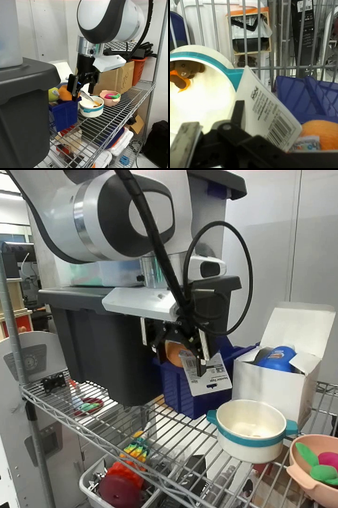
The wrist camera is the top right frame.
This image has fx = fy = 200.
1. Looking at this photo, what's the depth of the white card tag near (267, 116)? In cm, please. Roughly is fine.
16
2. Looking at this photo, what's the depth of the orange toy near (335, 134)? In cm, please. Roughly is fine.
15
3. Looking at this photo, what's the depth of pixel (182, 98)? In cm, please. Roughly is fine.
32
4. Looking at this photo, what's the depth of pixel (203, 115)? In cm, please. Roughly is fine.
32
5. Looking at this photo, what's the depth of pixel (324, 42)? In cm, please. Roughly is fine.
74
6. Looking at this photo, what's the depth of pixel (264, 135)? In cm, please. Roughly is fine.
17
